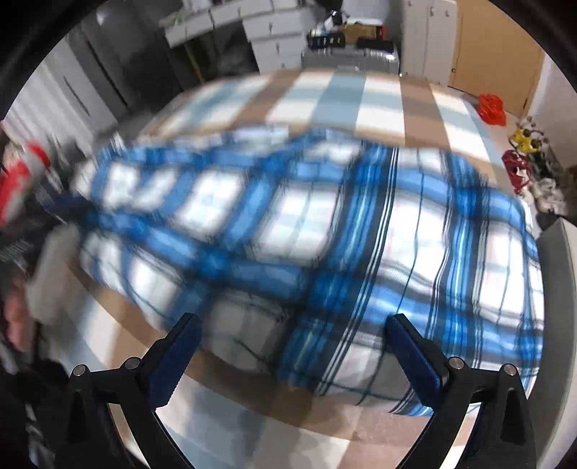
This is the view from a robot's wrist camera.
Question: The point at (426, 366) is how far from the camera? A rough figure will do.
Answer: 65 mm.

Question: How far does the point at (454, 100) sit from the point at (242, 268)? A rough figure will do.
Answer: 387 mm.

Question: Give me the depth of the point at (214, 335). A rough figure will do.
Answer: 122 mm.

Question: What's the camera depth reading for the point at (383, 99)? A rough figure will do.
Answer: 238 mm.

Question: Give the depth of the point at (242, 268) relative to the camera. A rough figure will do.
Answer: 138 mm.

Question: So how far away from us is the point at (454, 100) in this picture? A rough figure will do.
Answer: 222 mm.

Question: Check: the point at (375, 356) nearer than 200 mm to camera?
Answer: Yes.

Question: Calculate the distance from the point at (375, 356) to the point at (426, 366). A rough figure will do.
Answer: 37 mm.

